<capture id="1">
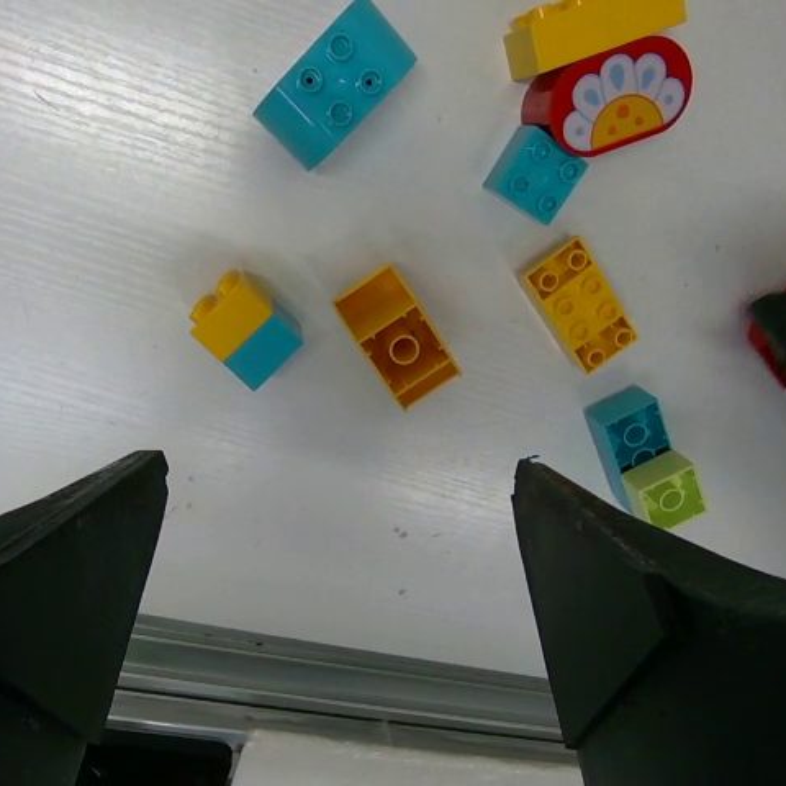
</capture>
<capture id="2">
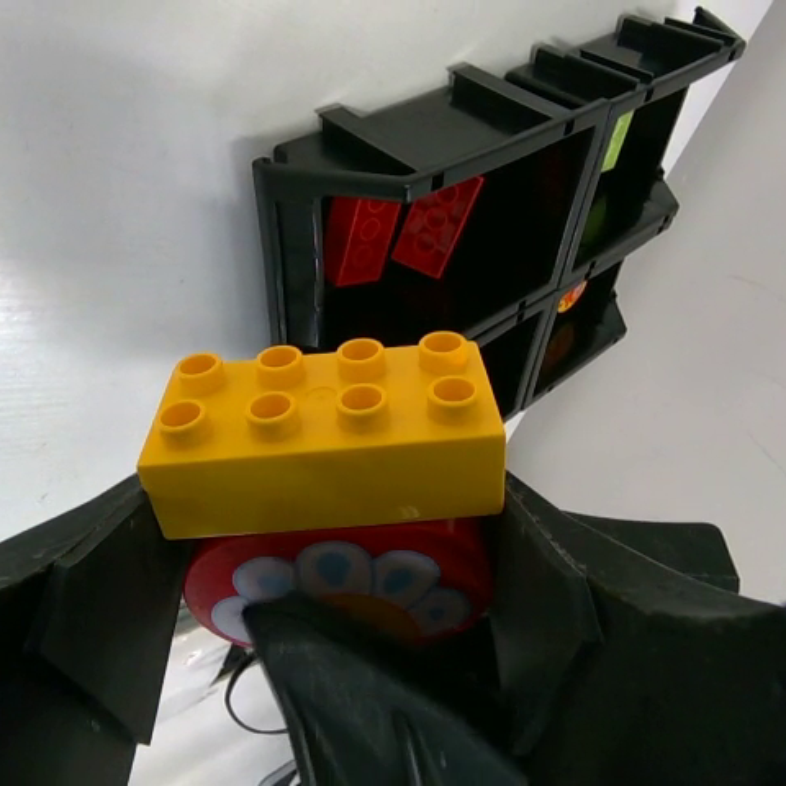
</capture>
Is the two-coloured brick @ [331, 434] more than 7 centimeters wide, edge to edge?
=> nope
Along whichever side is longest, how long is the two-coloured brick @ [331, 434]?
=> about 6.3 centimeters
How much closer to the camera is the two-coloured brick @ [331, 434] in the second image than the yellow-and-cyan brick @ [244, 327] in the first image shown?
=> 16.4 centimeters
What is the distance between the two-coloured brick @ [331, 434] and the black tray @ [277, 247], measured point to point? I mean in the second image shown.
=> about 20.2 centimeters
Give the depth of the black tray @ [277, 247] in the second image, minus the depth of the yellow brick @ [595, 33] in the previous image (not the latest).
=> 4.3 centimeters
